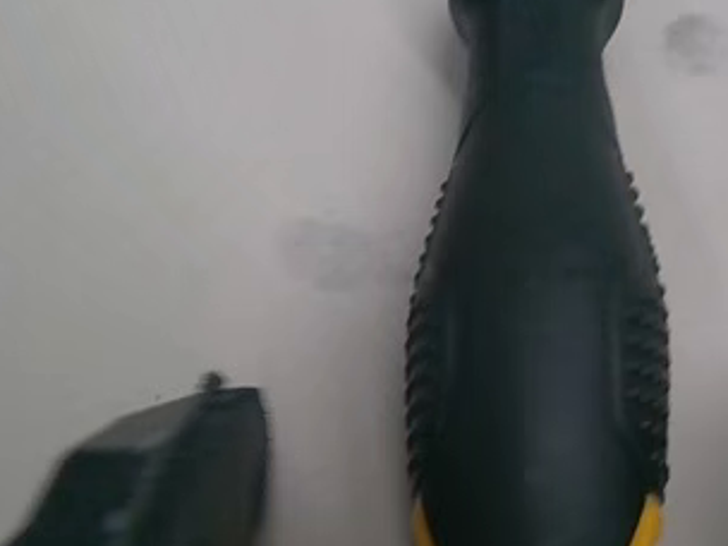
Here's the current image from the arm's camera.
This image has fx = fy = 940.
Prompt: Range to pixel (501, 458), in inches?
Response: 3.0 in.

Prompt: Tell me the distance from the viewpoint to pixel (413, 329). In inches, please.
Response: 3.6 in.

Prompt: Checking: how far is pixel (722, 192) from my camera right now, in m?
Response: 0.111 m.

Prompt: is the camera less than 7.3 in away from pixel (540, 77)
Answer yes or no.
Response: Yes.

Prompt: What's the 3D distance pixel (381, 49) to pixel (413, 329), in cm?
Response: 5.1 cm.

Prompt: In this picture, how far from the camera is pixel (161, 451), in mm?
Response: 78 mm.

